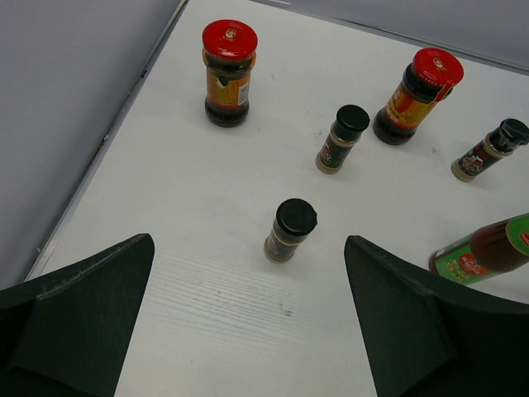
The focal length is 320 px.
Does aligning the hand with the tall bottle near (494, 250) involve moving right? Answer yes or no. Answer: yes
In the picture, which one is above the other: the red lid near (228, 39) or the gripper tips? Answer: the red lid near (228, 39)
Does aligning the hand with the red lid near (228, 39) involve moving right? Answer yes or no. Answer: no
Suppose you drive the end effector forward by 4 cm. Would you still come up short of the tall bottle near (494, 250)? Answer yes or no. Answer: yes
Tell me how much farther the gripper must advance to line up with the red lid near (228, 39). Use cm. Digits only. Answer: 31
